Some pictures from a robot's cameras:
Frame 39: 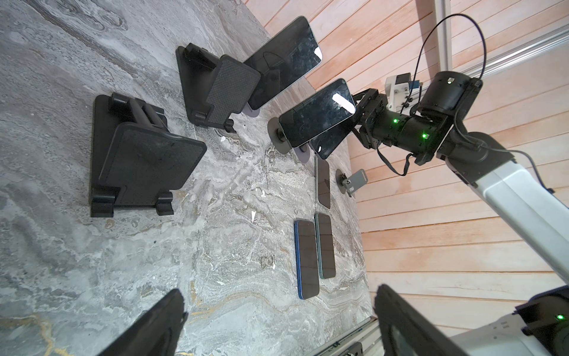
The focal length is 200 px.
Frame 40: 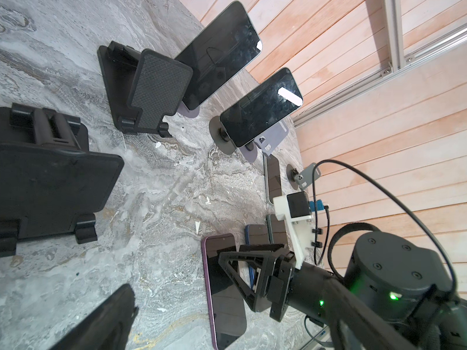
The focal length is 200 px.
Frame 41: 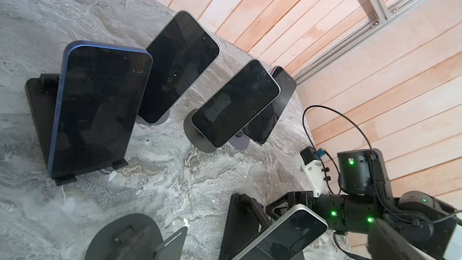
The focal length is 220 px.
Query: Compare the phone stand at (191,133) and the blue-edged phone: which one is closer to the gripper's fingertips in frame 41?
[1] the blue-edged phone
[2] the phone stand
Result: [1] the blue-edged phone
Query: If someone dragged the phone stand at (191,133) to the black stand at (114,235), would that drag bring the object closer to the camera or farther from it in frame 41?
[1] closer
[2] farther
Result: [1] closer
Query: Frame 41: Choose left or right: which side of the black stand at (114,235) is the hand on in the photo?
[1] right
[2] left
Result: [1] right
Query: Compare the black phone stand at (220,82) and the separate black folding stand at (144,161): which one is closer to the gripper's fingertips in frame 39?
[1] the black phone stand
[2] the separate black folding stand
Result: [2] the separate black folding stand
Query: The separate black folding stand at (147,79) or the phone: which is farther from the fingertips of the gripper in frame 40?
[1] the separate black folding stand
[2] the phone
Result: [2] the phone
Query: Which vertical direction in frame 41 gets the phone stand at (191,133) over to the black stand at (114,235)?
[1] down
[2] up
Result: [1] down
